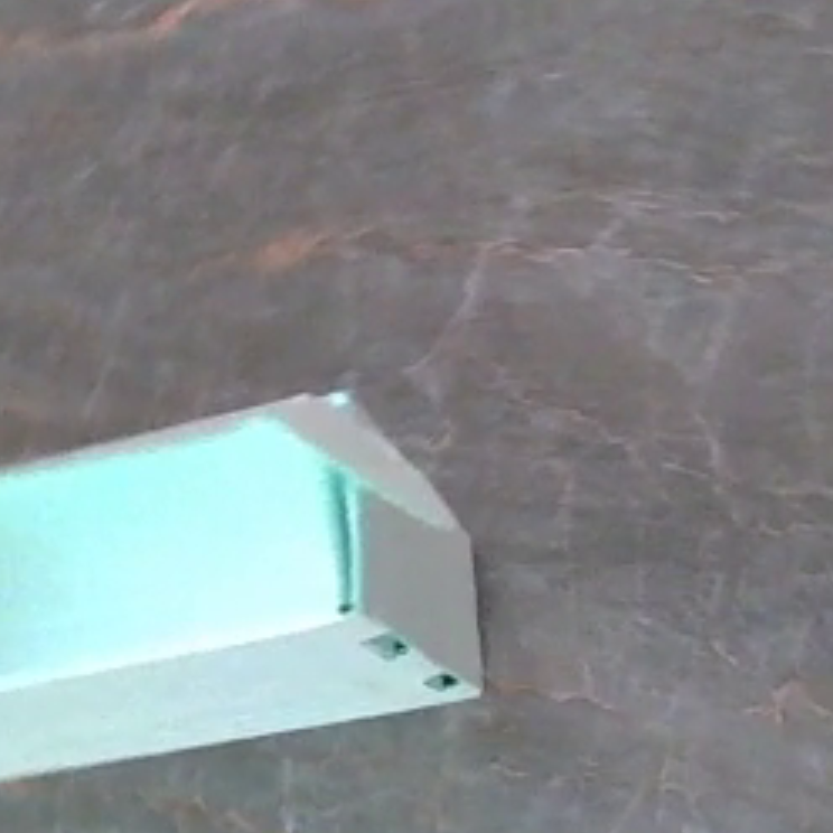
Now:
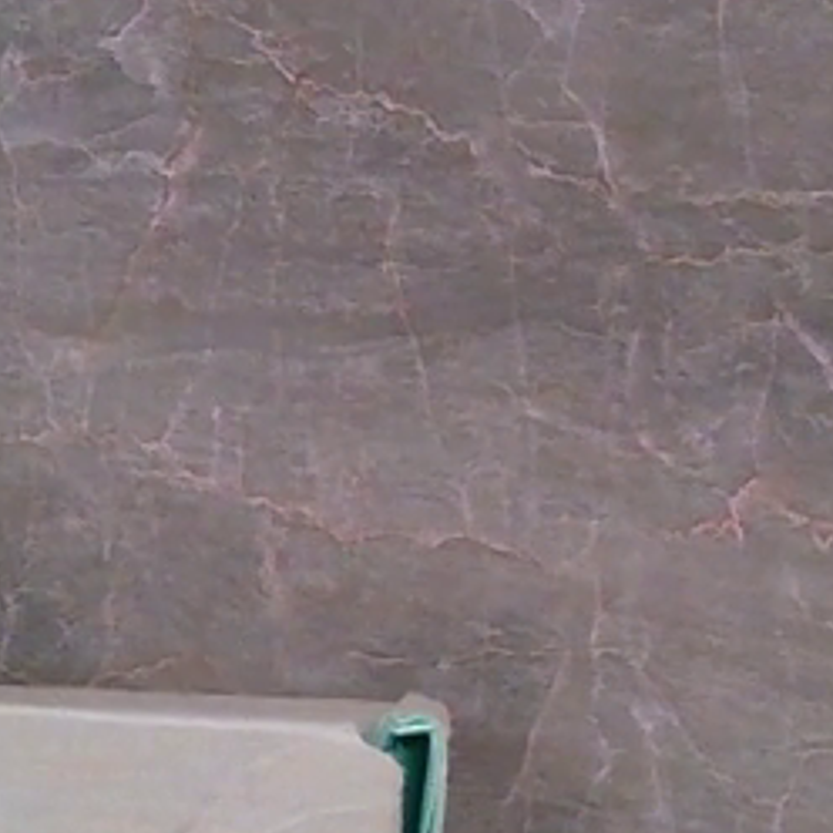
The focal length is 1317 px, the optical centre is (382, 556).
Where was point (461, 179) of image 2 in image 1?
[617, 467]
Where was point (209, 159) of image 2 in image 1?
[458, 443]
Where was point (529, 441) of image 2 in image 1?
[637, 638]
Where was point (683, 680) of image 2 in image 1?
[724, 814]
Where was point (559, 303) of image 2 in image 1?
[671, 550]
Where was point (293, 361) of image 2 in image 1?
[489, 571]
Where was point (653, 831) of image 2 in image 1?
out of view
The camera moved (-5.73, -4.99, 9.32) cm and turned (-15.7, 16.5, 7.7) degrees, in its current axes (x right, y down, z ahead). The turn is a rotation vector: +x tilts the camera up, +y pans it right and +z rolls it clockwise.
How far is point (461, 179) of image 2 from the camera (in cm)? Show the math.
Match in image 1: (617, 467)
Lens distortion: small
With the camera's turn undone = (617, 467) rotated by (15.7, -16.5, -7.7) degrees = (196, 82)
Shift in x = 196 − 461 = -265 px
Pixels from centre = 196 − 382 = -186 px
Depth = (focal length × move right − pixels from centre × move ahead) / shift = (1317 × (-5.73) − (-186) × 9.32) / (-265) = (-7546.41 − (-1733.52)) / (-265) = -5812.89 / (-265) = 21.9 cm
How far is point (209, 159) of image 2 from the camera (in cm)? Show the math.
Match in image 1: (458, 443)
Lens distortion: small
With the camera's turn undone = (458, 443) rotated by (15.7, -16.5, -7.7) degrees = (20, 67)
Shift in x = 20 − 209 = -189 px
Pixels from centre = 20 − 382 = -362 px
Depth = (focal length × move right − pixels from centre × move ahead) / shift = (1317 × (-5.73) − (-362) × 9.32) / (-189) = (-7546.41 − (-3373.84)) / (-189) = -4172.57 / (-189) = 22.1 cm
